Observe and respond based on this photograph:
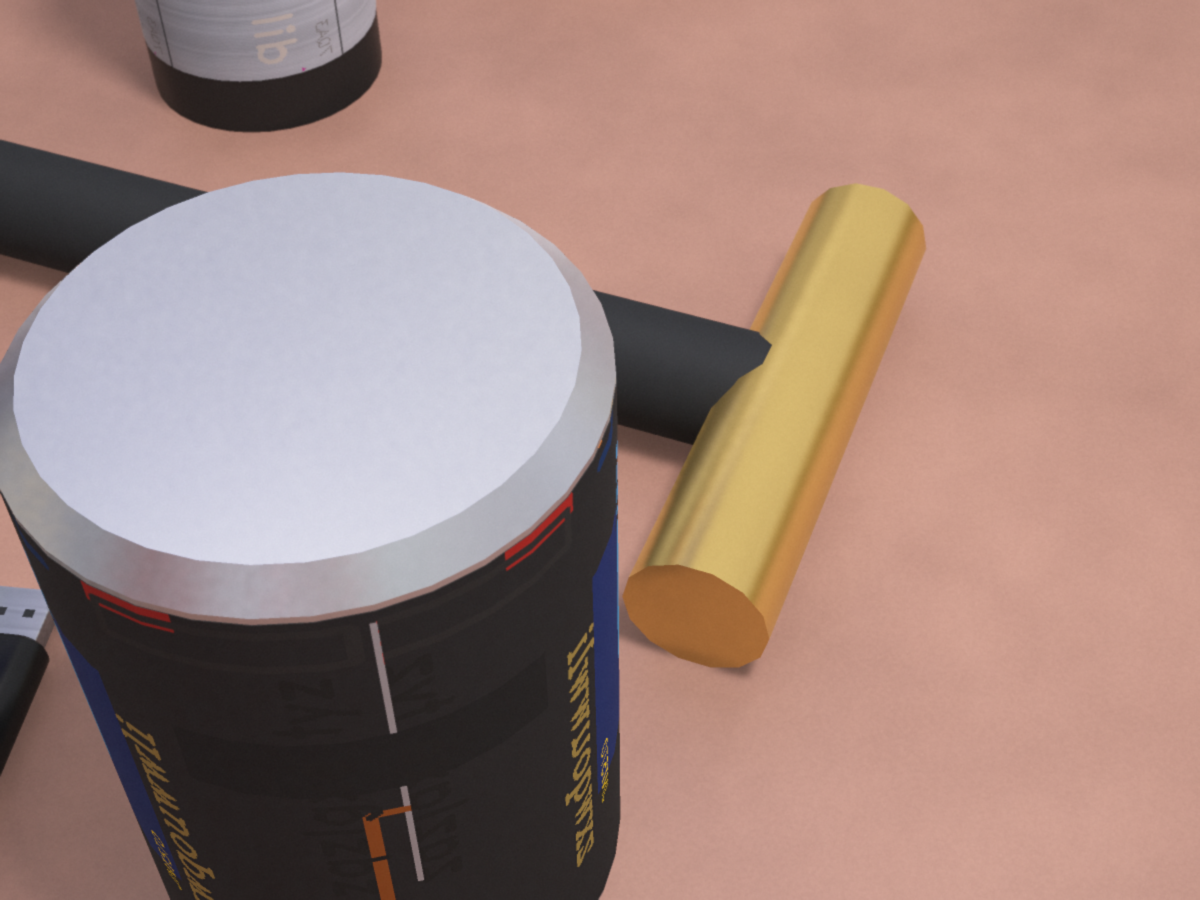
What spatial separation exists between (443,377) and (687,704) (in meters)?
0.118

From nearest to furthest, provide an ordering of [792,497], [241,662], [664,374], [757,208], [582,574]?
[241,662]
[582,574]
[792,497]
[664,374]
[757,208]

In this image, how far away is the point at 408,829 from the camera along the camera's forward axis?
0.679 feet

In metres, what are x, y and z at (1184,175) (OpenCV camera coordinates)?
(0.138, -0.065, 0.391)

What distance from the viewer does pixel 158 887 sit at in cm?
26.9

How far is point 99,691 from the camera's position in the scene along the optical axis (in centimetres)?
20.0

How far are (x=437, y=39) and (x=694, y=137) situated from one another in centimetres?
7.9

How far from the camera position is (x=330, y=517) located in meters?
0.177

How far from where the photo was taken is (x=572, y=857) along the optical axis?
24.0 centimetres

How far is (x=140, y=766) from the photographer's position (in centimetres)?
20.8

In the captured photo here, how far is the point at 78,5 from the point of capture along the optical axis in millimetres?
448

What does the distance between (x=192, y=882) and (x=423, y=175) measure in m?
0.209

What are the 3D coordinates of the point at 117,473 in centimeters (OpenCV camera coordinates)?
(-5.3, 0.3, 18.2)

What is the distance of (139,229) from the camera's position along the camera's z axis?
210mm

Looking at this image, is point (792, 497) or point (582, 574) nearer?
point (582, 574)

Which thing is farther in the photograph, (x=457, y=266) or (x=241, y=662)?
(x=457, y=266)

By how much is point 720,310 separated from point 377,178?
155mm
